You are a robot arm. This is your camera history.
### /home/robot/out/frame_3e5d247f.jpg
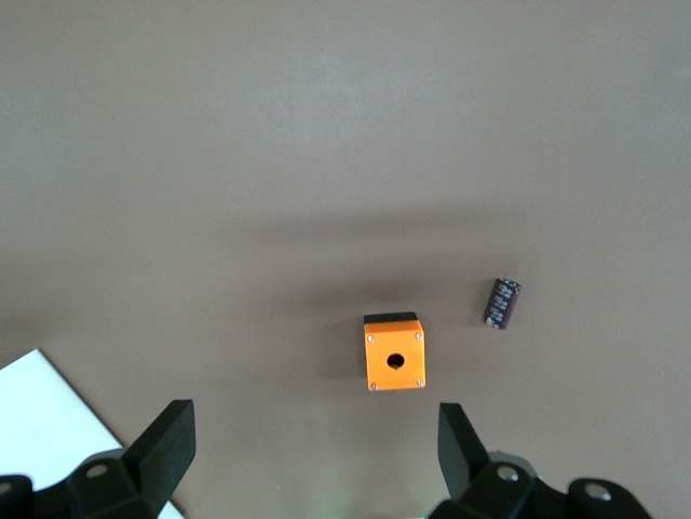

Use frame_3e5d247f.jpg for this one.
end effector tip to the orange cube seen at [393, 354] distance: 36.2 cm
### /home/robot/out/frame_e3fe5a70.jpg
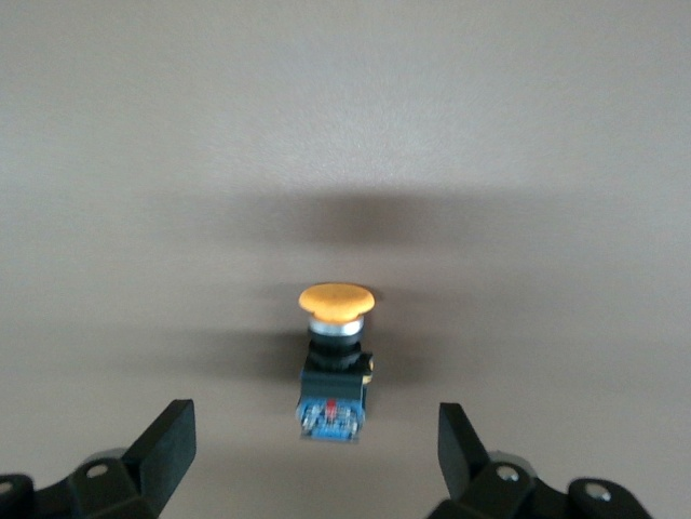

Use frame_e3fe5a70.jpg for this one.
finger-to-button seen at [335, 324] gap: 5.5 cm
